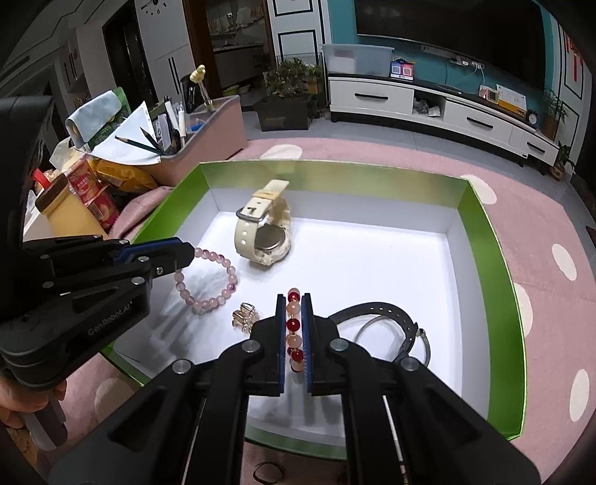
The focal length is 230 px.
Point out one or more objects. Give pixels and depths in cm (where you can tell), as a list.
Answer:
- green box [499, 268]
- pink-grey desk organiser [216, 138]: 33.3 cm
- black watch [391, 321]
- cream watch [262, 231]
- pale pink bead bracelet [208, 279]
- yellow bottle [67, 212]

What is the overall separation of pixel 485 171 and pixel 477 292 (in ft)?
0.988

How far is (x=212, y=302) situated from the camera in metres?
0.186

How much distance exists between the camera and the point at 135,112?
316mm

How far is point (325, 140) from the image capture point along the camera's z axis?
1.222 feet

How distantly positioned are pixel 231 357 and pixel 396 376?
0.192 feet

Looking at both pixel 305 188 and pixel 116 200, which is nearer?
pixel 305 188

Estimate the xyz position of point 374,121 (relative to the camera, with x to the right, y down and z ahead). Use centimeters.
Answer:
(59.4, -89.3, 145.6)

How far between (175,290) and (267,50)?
394.2 cm

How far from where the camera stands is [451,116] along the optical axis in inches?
45.12

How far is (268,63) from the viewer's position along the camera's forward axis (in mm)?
2791

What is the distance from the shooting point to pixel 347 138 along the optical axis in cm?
136.7

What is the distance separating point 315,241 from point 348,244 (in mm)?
32

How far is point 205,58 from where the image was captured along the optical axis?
1.709 meters

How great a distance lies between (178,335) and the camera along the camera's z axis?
0.172 meters

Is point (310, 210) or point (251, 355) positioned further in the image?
point (310, 210)

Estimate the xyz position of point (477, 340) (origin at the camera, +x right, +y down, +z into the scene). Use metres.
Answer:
(0.132, 0.071, 0.114)

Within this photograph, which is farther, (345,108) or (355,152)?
(345,108)
